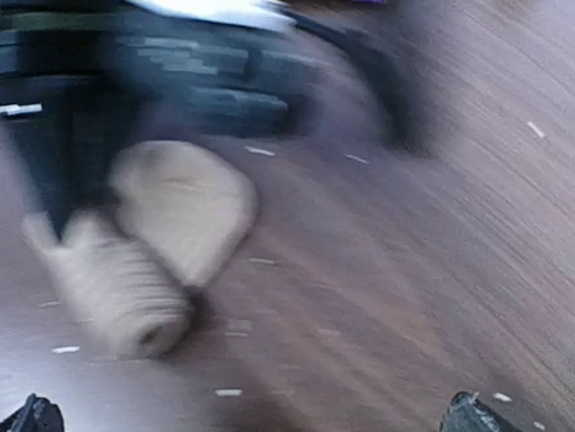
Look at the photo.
From the spot at pixel <375, 383>, how far is the spot at pixel <344, 327>?
1) 0.3 cm
2) 2.6 cm
3) 0.6 cm
4) 1.3 cm
Answer:
2
If I drew a straight line from the spot at pixel <180, 340> to the spot at pixel <573, 431>, how long would it be?
1) 31.2 cm
2) 16.9 cm
Answer:
2
In three-dimensional space, how far apart are the spot at pixel <336, 398> and the spot at pixel <154, 393>?
1) 0.9 cm
2) 1.8 cm
3) 3.6 cm
4) 7.0 cm
Answer:
4
From this vantage point, how far off is the spot at pixel <344, 327>?
1) 8.4 cm
2) 76.0 cm
3) 36.5 cm
4) 17.5 cm
Answer:
4
Tell me the distance from the camera to the spot at pixel <375, 383>.
1) 28.5 cm
2) 16.3 cm
Answer:
2
What distance separates the spot at pixel <326, 368> from the camera?
1) 3.5 cm
2) 36.4 cm
3) 16.6 cm
4) 7.6 cm
Answer:
3
How far back from the lens is the spot at pixel <180, 340>?
1) 17.2 cm
2) 28.1 cm
3) 46.1 cm
Answer:
1
